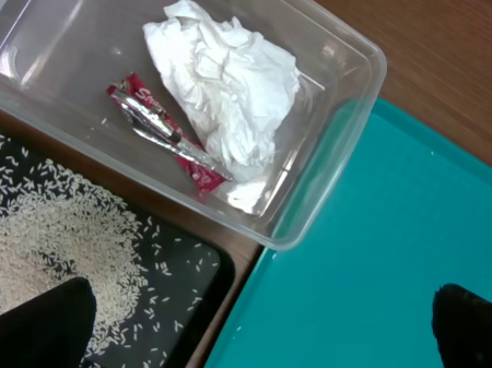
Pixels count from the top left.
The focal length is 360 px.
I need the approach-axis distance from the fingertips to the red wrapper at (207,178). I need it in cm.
23.4 cm
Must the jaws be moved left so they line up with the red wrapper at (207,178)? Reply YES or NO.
YES
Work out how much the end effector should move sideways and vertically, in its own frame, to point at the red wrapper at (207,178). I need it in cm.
left: 5.7 cm and down: 8.4 cm
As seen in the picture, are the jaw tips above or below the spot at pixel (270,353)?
above
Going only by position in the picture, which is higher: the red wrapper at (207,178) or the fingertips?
the red wrapper at (207,178)
